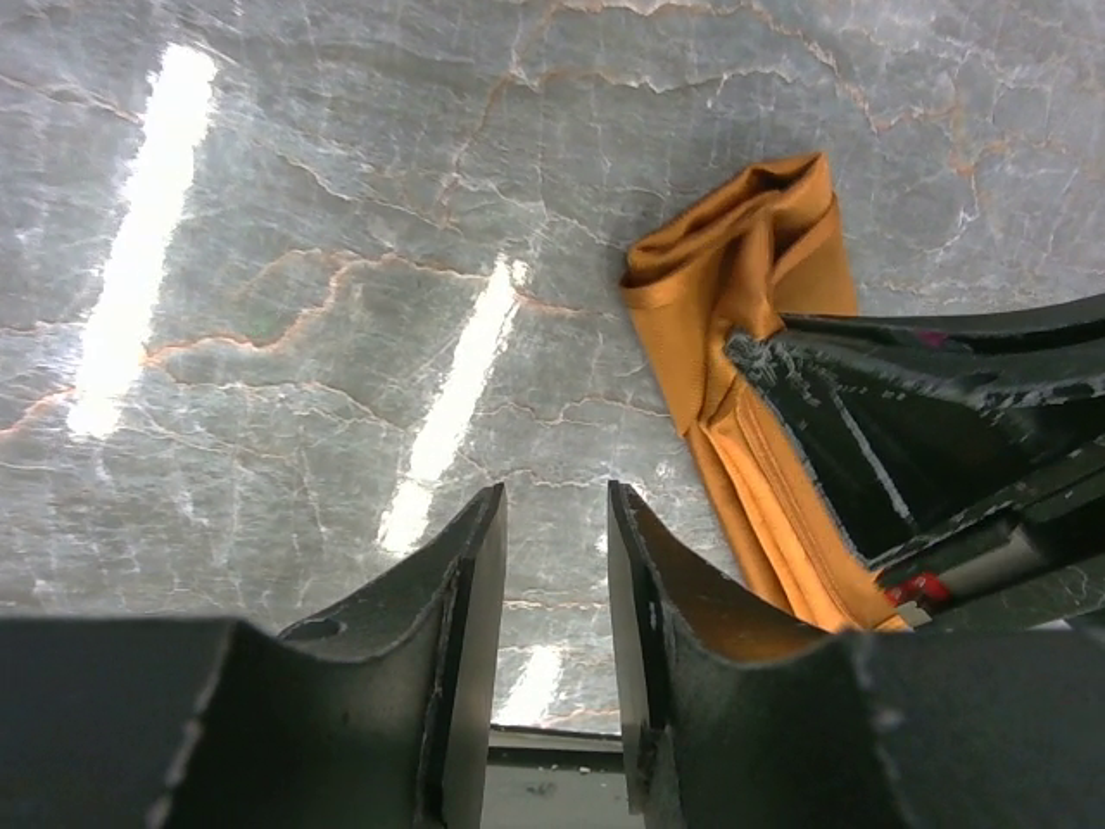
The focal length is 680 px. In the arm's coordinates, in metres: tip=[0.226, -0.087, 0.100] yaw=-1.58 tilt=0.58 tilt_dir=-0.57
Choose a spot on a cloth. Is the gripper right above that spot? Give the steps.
Cloth: pixel (753, 254)
Spot straight below the gripper: (465, 371)
Error right in the image: about 0.084 m
Error up in the image: about 0.040 m
Image right, in the arm's axes = (cos(yaw), sin(yaw)) = (cos(-1.58), sin(-1.58)) = (-0.009, -1.000)
Image up, in the arm's axes = (-sin(yaw), cos(yaw)) = (1.000, -0.009)
Move = error right * image right + error up * image up = 0.084 * (-0.009, -1.000) + 0.040 * (1.000, -0.009) = (0.039, -0.084) m
New position = tip + move = (0.226, -0.087) + (0.039, -0.084) = (0.265, -0.171) m
Length of the move = sqrt(0.039^2 + (-0.084)^2) = 0.093 m
Lined up (within 0.02 m)? 0.093 >= 0.02, so no
